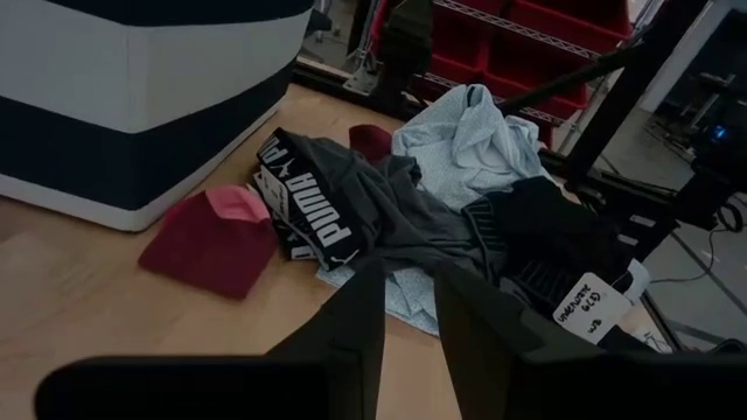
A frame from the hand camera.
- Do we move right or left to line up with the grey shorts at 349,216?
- left
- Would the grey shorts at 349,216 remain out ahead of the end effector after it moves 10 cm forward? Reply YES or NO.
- YES
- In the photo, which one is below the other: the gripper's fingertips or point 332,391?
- point 332,391
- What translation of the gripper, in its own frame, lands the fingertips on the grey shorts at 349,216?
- 3.3 cm to the left / 5.3 cm down / 19.6 cm forward
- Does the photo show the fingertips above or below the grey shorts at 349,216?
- below
